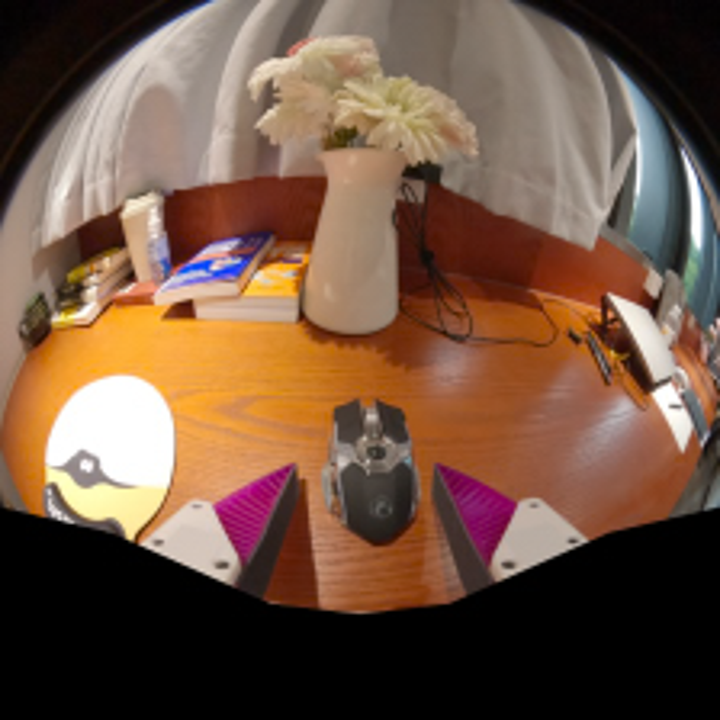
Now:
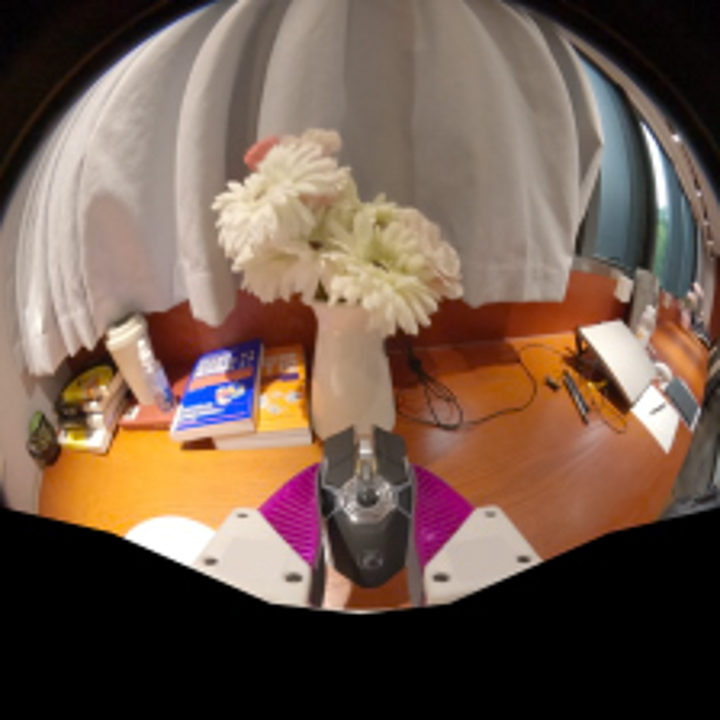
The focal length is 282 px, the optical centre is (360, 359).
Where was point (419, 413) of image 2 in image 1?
[426, 319]
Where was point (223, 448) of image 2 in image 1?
[203, 317]
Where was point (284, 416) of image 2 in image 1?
[274, 287]
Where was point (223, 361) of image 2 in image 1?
[230, 244]
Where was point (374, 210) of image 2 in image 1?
[395, 80]
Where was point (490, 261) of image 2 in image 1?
[516, 174]
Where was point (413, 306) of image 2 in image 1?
[420, 138]
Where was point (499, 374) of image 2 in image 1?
[519, 312]
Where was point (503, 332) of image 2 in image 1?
[527, 281]
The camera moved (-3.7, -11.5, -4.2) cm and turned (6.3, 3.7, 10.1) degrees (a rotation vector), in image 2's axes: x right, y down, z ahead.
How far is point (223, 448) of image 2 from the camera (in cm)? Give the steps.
Match in image 1: (203, 317)
Lens distortion: too large to triangulate
Depth by eye ≈ 37.3 cm
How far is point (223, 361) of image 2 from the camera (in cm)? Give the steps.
Match in image 1: (230, 244)
Lens distortion: too large to triangulate
Depth by eye ≈ 47.5 cm
